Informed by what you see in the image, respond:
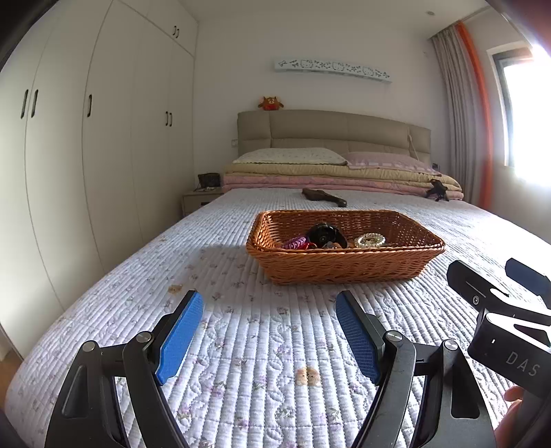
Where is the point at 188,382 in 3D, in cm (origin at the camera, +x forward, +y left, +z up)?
(13.8, 7.0, -12.3)

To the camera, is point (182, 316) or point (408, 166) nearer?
point (182, 316)

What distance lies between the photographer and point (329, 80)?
5.127 feet

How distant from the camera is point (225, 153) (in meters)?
1.91

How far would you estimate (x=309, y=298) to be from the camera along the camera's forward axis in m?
0.25

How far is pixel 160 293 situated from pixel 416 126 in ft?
7.63

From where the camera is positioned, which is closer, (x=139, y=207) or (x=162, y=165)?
(x=139, y=207)

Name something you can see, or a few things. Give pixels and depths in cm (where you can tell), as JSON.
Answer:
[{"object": "bed cover", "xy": [262, 379], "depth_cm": 14.5}, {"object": "window", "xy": [527, 114]}, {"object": "brown woven basket", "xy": [344, 265], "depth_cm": 25.1}, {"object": "small orange soft toy", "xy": [271, 102], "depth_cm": 165.4}, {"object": "tan headboard", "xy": [331, 129], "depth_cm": 161.2}]

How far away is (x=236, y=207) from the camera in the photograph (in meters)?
0.73

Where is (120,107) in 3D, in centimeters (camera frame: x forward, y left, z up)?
(84.6, 89.3, 76.0)

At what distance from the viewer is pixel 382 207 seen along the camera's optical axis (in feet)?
2.44

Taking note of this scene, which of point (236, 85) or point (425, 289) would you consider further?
point (236, 85)

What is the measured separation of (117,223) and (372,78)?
241.2 cm

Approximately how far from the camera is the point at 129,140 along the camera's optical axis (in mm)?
1014

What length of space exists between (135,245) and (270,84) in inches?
70.22

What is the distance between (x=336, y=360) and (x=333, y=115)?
1.90 m

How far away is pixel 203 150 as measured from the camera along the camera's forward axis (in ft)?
6.26

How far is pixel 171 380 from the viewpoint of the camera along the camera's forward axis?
0.14 meters
